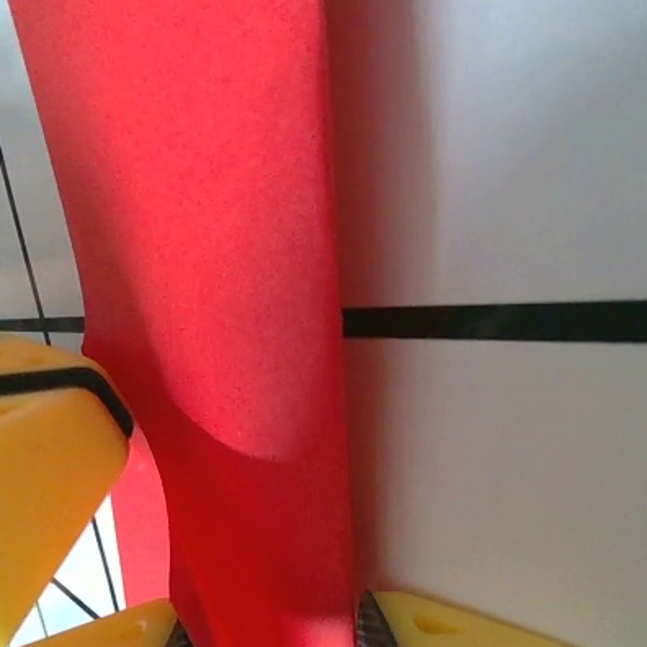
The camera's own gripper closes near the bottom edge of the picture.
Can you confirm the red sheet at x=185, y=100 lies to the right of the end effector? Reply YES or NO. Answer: NO
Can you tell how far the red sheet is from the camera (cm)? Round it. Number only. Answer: 9
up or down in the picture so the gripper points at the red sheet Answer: up
